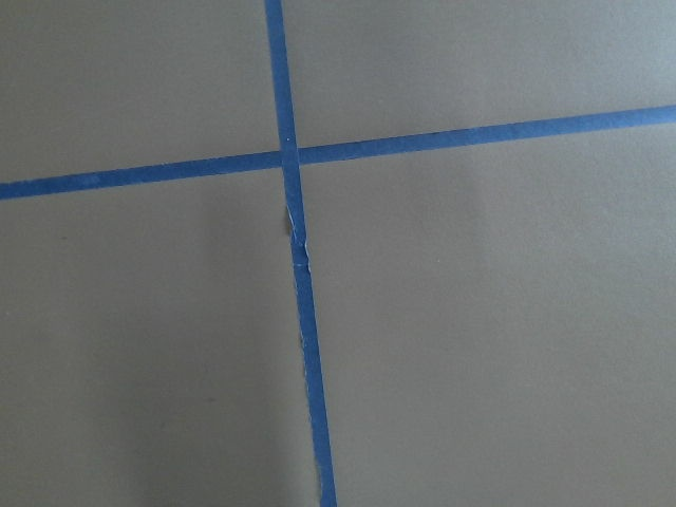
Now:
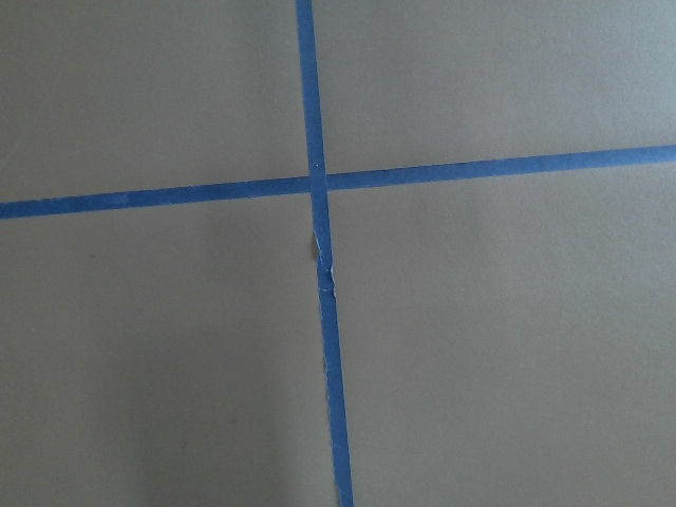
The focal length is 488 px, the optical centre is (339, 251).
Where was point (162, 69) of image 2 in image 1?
[128, 46]
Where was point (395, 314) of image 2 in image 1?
[371, 287]
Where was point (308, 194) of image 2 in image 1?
[281, 169]
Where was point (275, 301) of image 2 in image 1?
[249, 278]
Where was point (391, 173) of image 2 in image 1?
[363, 145]
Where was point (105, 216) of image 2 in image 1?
[76, 196]
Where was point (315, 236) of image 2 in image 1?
[288, 210]
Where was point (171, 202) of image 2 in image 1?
[142, 181]
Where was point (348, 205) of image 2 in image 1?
[320, 179]
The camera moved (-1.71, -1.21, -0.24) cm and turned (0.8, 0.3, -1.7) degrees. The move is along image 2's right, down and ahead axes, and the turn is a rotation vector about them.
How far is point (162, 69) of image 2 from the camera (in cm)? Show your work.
Match in image 1: (128, 46)
Lens distortion: small
Without the rotation = (128, 46) rotated by (-0.8, -0.3, 1.7) degrees = (132, 47)
Disparity in x = 132 - 162 = -30 px
Pixels from centre = 132 - 339 = -207 px
Depth = (focal length * move right - pixels from centre * move ahead) / disparity = (488 * (-1.71) - (-207) * (-0.24)) / (-30) = (-834.48 - 49.68) / (-30) = -884.16 / (-30) = 29.5 cm
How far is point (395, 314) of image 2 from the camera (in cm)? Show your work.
Match in image 1: (371, 287)
Lens distortion: small
Without the rotation = (371, 287) rotated by (-0.8, -0.3, 1.7) degrees = (367, 295)
Disparity in x = 367 - 395 = -28 px
Pixels from centre = 367 - 339 = 28 px
Depth = (focal length * move right - pixels from centre * move ahead) / disparity = (488 * (-1.71) - 28 * (-0.24)) / (-28) = (-834.48 - (-6.72)) / (-28) = -827.76 / (-28) = 29.6 cm
